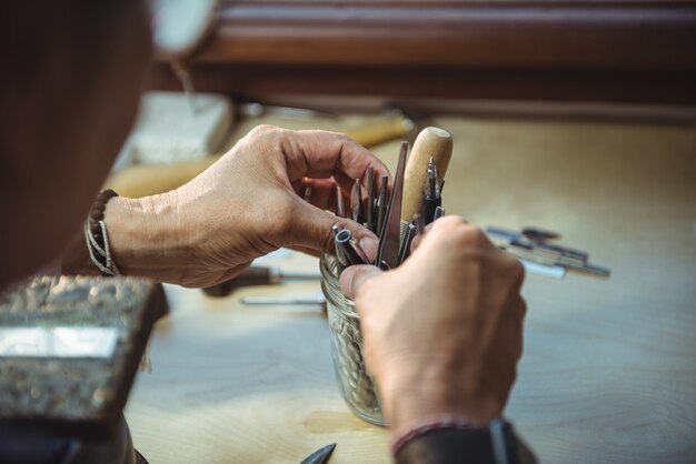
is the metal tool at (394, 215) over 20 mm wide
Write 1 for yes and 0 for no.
0
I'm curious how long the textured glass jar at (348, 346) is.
114 mm
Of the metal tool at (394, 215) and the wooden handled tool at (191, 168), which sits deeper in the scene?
the wooden handled tool
